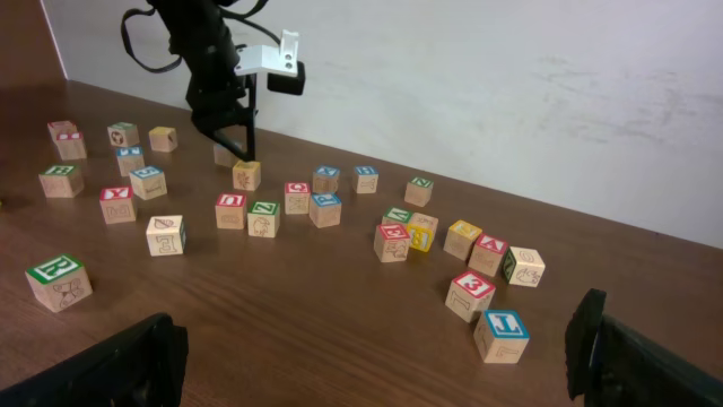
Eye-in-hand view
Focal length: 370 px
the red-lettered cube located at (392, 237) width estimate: 3.9 cm
